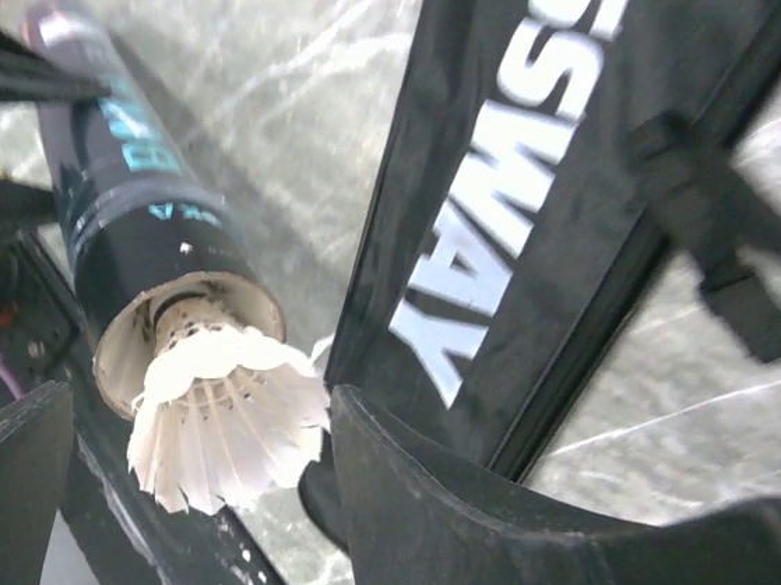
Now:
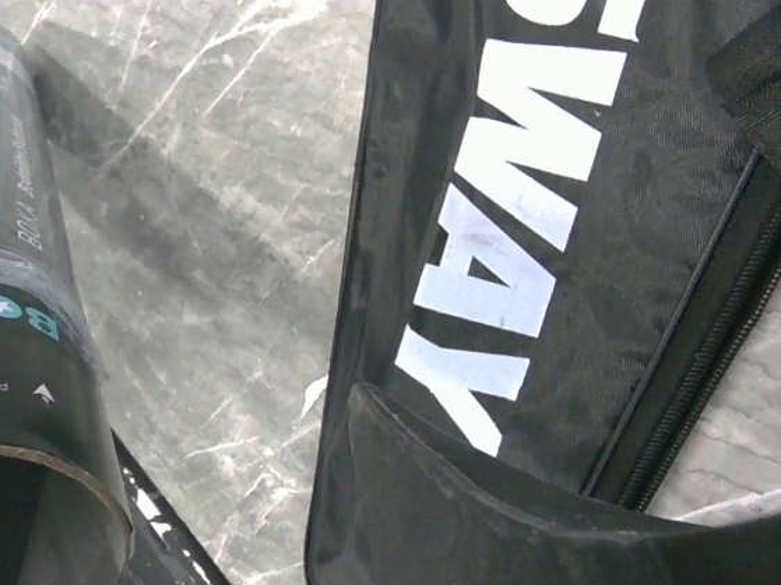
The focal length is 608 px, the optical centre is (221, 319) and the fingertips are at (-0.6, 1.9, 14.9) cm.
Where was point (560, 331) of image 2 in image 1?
[509, 311]
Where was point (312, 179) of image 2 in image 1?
[339, 186]
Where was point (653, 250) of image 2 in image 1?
[575, 260]
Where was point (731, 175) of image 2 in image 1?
[630, 215]
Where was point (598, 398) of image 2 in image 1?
[529, 359]
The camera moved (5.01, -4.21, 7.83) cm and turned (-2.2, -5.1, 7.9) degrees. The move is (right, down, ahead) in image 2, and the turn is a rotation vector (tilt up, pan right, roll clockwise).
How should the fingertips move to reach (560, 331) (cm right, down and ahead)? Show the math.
In image 1: (509, 311)
Lens distortion: small
Corrected for the turn = (509, 311) rotated by (2.2, 5.1, -7.9) degrees = (573, 241)
Disparity in y = 241 − 331 = -90 px
Pixels from centre = 241 − 319 = -78 px
Depth = (focal length × move down − pixels from centre × move ahead) ÷ disparity = (608 × (-4.21) − (-78) × 7.83) ÷ (-90) = (-2559.68 − (-610.74)) ÷ (-90) = -1948.94 ÷ (-90) = 21.7 cm
Right of the camera = (x − centre x) × depth ÷ focal length = (560 − 221) × 21.7 ÷ 608 = 12.1 cm
Down from the camera = (y − centre y) × depth ÷ focal length = (331 − 319) × 21.7 ÷ 608 = 0.4 cm
Offset = (right, down, depth) − fingertips = (12.1, 0.4, 21.7) − (-0.6, 1.9, 14.9) = (12.7, -1.5, 6.8) cm
Is that point where the fingertips would close? no
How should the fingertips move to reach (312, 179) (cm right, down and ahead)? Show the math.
In image 1: (339, 186)
Lens distortion: small
Corrected for the turn = (339, 186) rotated by (2.2, 5.1, -7.9) degrees = (376, 139)
Disparity in x = 376 − 312 = 64 px
Pixels from centre = 376 − 221 = 155 px
Depth = (focal length × move right − pixels from centre × move ahead) ÷ disparity = (608 × 5.01 − 155 × 7.83) ÷ 64 = (3046.08 − 1213.65) ÷ 64 = 1832.43 ÷ 64 = 28.6 cm
Right of the camera = (x − centre x) × depth ÷ focal length = (312 − 221) × 28.6 ÷ 608 = 4.3 cm
Down from the camera = (y − centre y) × depth ÷ focal length = (179 − 319) × 28.6 ÷ 608 = -6.6 cm
Offset = (right, down, depth) − fingertips = (4.3, -6.6, 28.6) − (-0.6, 1.9, 14.9) = (4.9, -8.5, 13.7) cm
Is that point where the fingertips would close? no
